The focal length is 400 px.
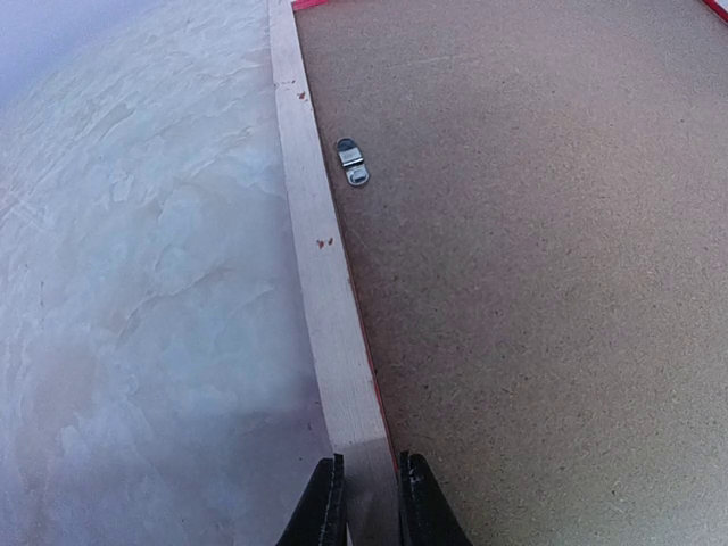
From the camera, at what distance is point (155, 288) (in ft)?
0.51

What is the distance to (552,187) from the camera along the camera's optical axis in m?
0.14

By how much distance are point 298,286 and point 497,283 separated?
0.229 ft

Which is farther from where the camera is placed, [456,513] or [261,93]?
[261,93]

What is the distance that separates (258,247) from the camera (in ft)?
0.51

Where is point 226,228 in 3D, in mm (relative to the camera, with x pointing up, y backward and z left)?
(19, -161, 58)

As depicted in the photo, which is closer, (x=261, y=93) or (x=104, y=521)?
(x=104, y=521)

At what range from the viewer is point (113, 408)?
0.14m

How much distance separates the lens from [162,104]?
0.700 feet

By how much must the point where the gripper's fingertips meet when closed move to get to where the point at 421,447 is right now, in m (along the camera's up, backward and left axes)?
(-0.002, -0.019, -0.016)

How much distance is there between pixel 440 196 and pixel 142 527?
0.559ft

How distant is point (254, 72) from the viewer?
0.21m

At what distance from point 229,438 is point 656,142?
0.21 meters

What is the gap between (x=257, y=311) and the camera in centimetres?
14.3

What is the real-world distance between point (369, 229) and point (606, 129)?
0.12 m

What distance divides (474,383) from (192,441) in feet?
0.33

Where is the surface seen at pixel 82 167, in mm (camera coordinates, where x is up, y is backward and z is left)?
(67, -206, 179)

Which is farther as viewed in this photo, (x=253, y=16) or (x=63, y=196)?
(x=253, y=16)

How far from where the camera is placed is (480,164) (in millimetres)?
150

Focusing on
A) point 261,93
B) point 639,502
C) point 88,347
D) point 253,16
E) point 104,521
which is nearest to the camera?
point 639,502

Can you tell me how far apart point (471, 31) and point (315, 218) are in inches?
5.58

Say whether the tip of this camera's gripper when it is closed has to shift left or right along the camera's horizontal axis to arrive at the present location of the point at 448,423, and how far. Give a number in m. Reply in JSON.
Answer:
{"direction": "right", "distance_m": 0.024}

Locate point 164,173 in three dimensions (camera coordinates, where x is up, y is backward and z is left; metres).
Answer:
(0.051, -0.184, 0.103)

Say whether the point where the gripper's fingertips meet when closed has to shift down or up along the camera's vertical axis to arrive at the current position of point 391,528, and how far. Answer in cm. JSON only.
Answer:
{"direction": "down", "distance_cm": 1.9}

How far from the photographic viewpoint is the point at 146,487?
12.0 cm

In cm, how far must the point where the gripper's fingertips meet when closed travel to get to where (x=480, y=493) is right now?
3.7

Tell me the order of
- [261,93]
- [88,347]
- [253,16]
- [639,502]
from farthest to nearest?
[253,16]
[261,93]
[88,347]
[639,502]
